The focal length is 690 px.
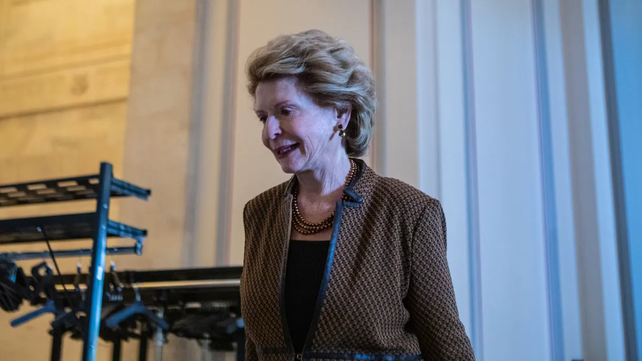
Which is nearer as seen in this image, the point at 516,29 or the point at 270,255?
the point at 270,255

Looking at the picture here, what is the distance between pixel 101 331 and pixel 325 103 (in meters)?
1.73

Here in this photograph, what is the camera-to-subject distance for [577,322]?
2.55 metres

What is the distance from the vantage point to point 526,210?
2.72m

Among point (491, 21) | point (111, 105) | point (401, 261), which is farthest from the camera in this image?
point (111, 105)

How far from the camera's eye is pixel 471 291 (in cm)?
263

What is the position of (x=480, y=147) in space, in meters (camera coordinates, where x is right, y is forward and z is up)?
(0.65, 2.79, 0.14)

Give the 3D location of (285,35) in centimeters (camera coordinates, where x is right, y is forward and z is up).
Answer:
(-9, 177, 38)

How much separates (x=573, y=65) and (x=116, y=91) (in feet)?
9.98

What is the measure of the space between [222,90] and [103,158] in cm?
152

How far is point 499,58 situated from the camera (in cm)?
289

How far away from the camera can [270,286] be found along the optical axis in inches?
67.3

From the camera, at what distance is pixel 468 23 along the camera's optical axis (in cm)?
292

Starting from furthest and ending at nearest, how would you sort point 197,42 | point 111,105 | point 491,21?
point 111,105
point 197,42
point 491,21

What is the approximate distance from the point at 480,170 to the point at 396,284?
4.09 ft

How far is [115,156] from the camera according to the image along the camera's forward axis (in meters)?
4.47

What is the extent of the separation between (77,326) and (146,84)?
5.00ft

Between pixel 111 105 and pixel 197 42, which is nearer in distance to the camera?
pixel 197 42

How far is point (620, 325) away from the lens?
8.13ft

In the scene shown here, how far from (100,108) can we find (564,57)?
123 inches

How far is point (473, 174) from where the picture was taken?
276cm

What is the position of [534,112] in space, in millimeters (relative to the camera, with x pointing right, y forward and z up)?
(869, 2795, 279)

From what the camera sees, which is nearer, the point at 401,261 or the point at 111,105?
the point at 401,261
